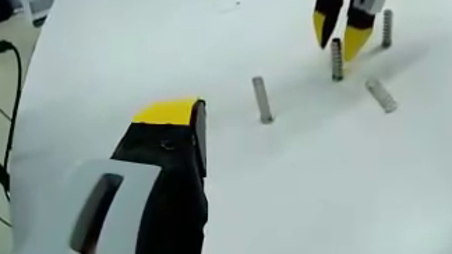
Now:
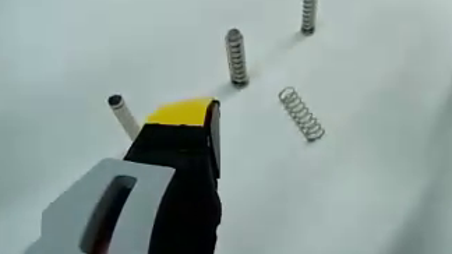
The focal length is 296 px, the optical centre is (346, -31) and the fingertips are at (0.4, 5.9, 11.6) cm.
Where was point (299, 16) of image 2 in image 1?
[380, 32]
